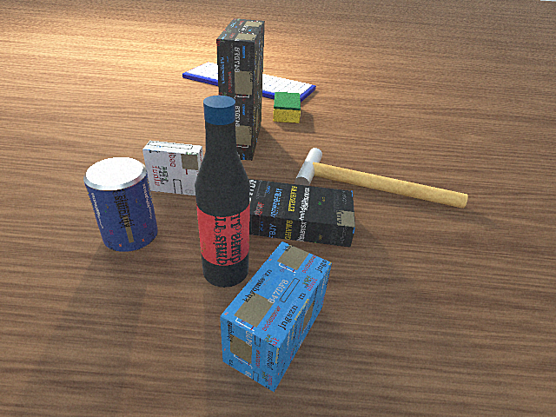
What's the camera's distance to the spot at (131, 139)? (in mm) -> 747 mm
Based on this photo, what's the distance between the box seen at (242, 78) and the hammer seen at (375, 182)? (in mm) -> 288 mm
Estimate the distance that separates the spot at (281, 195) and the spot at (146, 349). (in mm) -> 278 mm
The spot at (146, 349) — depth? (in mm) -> 390 mm
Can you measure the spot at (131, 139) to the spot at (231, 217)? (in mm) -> 457 mm
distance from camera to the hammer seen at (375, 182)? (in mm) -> 640 mm
